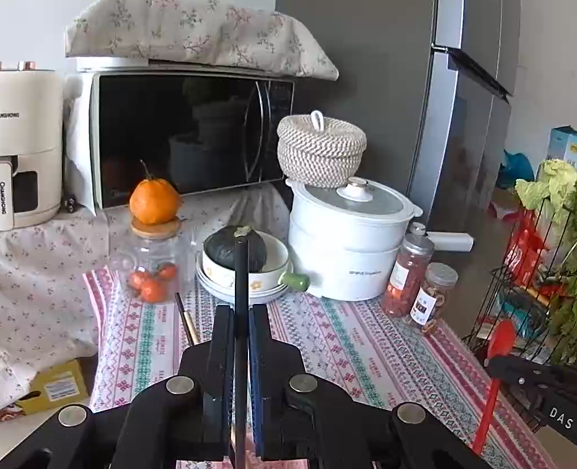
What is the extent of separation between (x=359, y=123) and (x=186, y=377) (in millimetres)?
889

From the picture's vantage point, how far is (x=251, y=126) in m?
0.743

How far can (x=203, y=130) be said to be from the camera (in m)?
0.659

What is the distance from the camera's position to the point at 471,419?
0.407m

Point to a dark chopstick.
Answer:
(240, 298)

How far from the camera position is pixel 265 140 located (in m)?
0.765

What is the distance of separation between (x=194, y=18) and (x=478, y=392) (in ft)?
2.582

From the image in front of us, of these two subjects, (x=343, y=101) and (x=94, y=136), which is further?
(x=343, y=101)

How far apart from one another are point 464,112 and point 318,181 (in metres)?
0.468

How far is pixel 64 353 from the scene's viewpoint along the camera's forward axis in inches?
23.29

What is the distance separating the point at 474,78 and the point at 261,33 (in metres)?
0.562

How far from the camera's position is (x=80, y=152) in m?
0.547

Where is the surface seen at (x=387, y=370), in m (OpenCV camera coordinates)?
(0.157, 0.208, 0.498)

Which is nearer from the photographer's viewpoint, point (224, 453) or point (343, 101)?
point (224, 453)

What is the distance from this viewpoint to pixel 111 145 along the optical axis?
20.77 inches

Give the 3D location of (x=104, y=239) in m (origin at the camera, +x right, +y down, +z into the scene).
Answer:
(-0.366, 0.012, 0.628)

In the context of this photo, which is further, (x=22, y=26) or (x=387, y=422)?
(x=22, y=26)

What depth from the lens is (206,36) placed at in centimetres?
54.4
